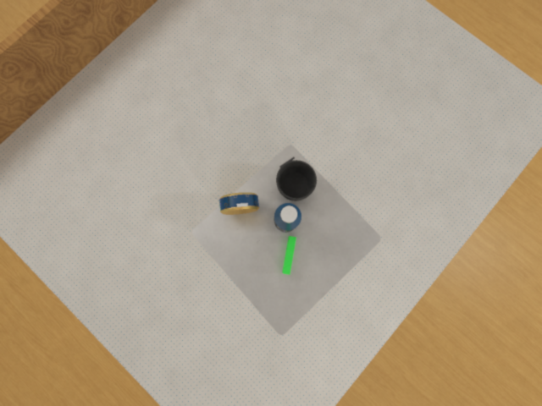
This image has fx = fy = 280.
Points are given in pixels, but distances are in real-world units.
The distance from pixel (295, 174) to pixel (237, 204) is 16.7 cm.
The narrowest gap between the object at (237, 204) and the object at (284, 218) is 3.6 cm.
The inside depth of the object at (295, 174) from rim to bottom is 5.7 cm.
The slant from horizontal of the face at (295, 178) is 0 deg.
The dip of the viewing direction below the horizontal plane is 81 deg.
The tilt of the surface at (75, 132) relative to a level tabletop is 0 deg.
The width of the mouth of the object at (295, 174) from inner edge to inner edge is 8.0 cm.
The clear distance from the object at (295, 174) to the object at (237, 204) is 4.5 cm.
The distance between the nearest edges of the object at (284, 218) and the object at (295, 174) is 1.3 cm.
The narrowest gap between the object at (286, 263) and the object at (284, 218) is 0.9 cm.
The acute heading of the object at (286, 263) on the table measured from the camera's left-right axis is 79 deg.
